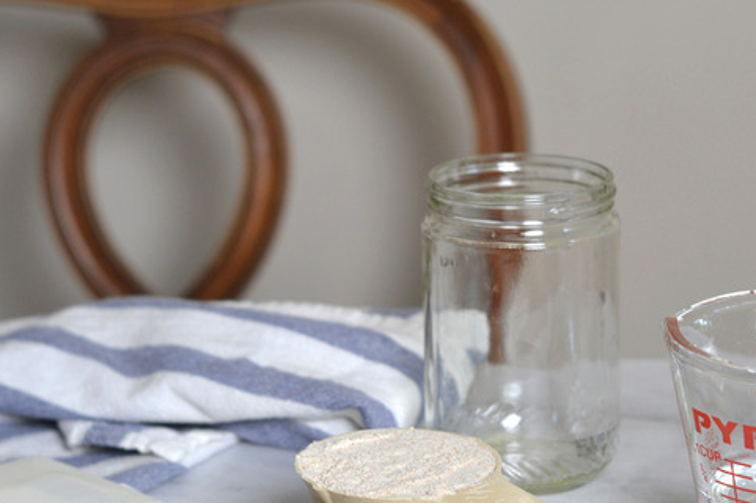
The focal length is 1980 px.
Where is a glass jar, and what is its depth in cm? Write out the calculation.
Position in the image: (524, 312)
Edges: (508, 154), (543, 491)
Size in pixels = √((543 − 508)² + (491 − 154)²) = 339 px
Actual size ≈ 12.4 cm
Depth = focal length × actual size ÷ size in pixels = 1980 × 12.4 ÷ 339 = 72.4 cm
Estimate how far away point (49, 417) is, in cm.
77.5
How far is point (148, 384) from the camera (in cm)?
77.0
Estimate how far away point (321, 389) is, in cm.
75.5
